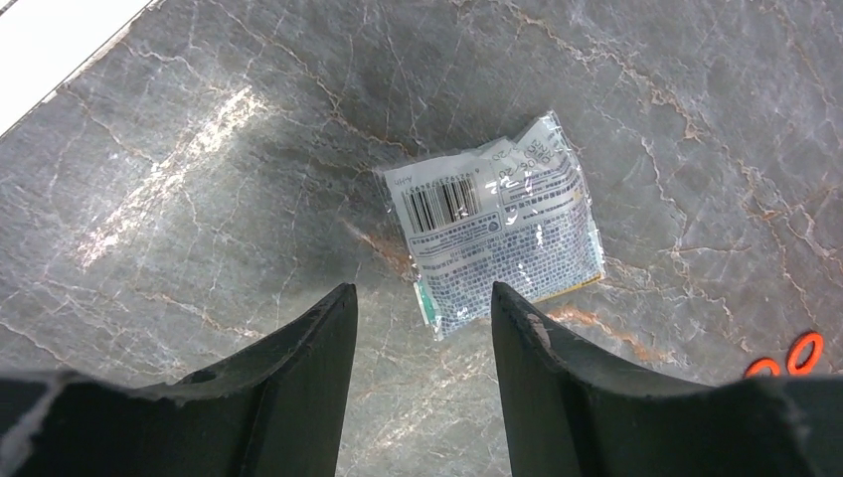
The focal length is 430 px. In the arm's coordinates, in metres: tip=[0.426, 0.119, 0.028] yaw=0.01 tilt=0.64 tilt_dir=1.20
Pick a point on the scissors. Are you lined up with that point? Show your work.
Scissors: pixel (812, 338)
Where the gripper would land if it went straight down: (413, 279)
Error right in the image ≈ 0.229 m
Error up in the image ≈ -0.062 m
Image right, in the arm's axes = (cos(yaw), sin(yaw)) = (cos(0.01), sin(0.01)) = (1.000, 0.010)
Image up, in the arm's axes = (-sin(yaw), cos(yaw)) = (-0.010, 1.000)
Move = error right · image right + error up · image up = 0.229 · (1.000, 0.010) + (-0.062) · (-0.010, 1.000) = (0.230, -0.060) m
New position = tip + move = (0.426, 0.119) + (0.230, -0.060) = (0.656, 0.059) m
Length of the move = √(0.230² + (-0.060)²) = 0.238 m
Lined up (within 0.02 m)? 0.238 ≥ 0.02, so no
